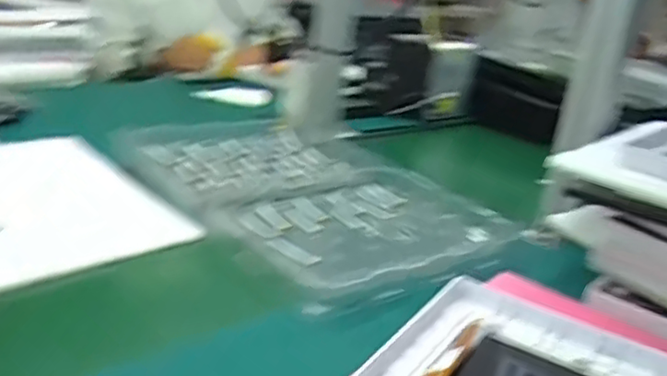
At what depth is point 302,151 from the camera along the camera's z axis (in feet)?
3.224

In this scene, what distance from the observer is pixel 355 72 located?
1.450m

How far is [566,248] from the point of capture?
67.1 centimetres

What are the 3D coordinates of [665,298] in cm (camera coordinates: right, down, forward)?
(29.4, 9.8, 60.2)

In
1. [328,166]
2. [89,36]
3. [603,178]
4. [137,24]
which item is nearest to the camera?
[603,178]

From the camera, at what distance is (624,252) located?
25.15 inches

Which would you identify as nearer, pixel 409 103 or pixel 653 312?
pixel 653 312

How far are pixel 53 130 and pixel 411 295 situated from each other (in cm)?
62.3

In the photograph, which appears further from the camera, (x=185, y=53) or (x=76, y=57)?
(x=185, y=53)

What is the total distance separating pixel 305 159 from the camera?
949 mm

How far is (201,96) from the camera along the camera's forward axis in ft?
4.173

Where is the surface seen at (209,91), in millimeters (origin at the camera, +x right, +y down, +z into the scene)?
(-237, -184, 1300)

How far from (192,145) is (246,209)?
0.213 m

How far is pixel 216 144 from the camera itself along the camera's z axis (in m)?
0.962

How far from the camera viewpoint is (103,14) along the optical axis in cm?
165.8

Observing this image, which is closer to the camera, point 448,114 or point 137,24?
point 448,114

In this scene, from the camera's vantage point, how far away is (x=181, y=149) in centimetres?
93.0

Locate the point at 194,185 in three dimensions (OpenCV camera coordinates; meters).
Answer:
(-0.169, -0.003, 0.826)

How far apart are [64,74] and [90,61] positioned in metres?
0.069

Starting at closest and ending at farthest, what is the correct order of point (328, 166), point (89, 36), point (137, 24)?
point (328, 166) < point (89, 36) < point (137, 24)

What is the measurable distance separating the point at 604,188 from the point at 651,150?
0.066 meters

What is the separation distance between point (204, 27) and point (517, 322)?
1.201 meters

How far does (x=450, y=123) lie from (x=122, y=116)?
581 mm
